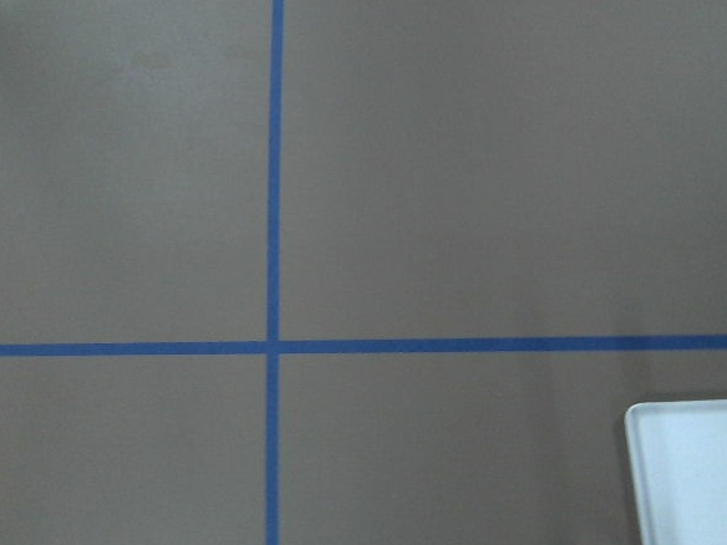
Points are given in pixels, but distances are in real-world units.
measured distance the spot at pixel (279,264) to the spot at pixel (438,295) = 12.6 centimetres
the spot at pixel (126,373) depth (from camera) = 46.6 centimetres
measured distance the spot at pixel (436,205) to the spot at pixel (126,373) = 27.9 centimetres
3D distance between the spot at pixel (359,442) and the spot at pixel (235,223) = 19.6 centimetres
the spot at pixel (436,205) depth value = 43.1 centimetres
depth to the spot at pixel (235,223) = 46.6 centimetres
